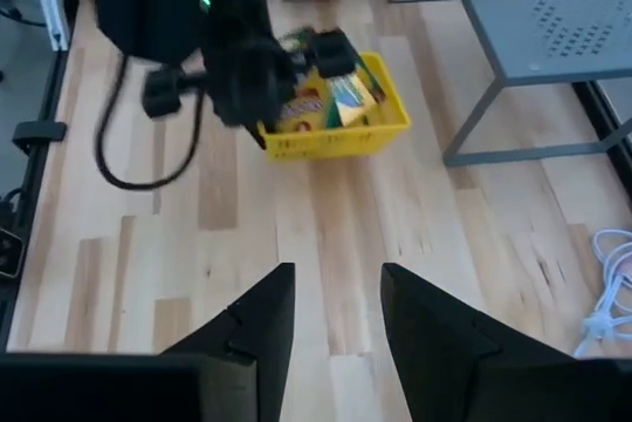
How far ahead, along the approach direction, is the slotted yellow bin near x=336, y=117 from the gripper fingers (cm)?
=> Approximately 31.3cm.
